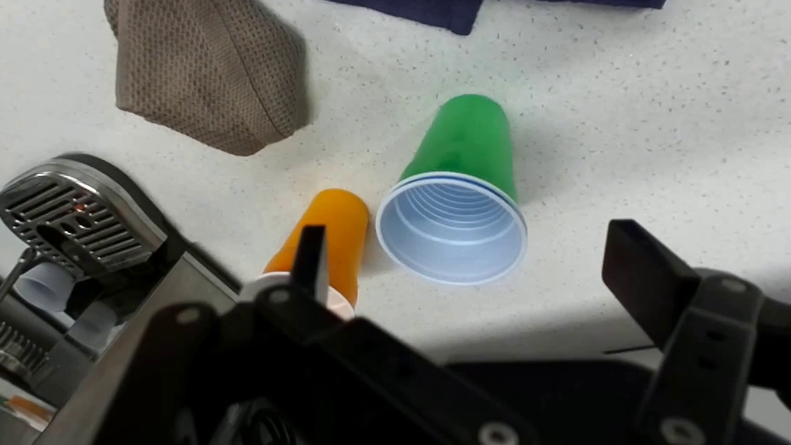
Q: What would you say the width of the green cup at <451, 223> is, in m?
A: 0.080 m.
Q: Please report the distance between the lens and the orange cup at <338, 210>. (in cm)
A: 46.5 cm.
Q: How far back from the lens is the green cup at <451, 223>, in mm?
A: 361 mm.
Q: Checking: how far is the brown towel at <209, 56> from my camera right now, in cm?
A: 37.7 cm.
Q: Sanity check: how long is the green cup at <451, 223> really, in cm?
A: 11.4 cm.
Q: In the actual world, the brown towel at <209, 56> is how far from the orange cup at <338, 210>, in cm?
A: 17.0 cm.
